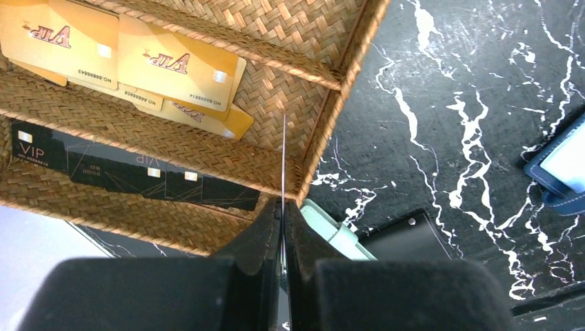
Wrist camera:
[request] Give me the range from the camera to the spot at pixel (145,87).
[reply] approx. 9.0 in
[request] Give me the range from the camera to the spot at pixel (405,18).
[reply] approx. 8.3 in
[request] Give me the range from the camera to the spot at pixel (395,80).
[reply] approx. 9.1 in
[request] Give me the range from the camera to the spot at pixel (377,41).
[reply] approx. 8.6 in
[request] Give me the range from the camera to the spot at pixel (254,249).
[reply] approx. 3.3 in
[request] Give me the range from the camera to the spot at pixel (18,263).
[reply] approx. 13.2 in
